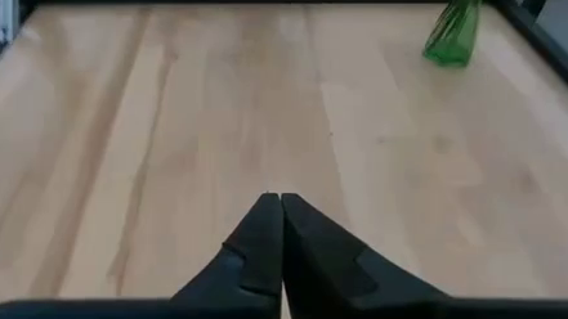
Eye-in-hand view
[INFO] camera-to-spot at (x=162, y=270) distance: 32.9 centimeters
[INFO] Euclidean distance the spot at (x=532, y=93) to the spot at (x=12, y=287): 58.7 centimeters
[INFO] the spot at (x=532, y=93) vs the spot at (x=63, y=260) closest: the spot at (x=63, y=260)
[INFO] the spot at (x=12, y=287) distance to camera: 30.6 centimeters
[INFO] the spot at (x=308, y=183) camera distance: 40.6 centimeters
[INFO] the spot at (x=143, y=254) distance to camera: 33.8 centimeters
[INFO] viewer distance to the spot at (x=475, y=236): 38.0 centimeters
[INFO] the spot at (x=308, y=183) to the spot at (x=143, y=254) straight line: 16.4 centimeters
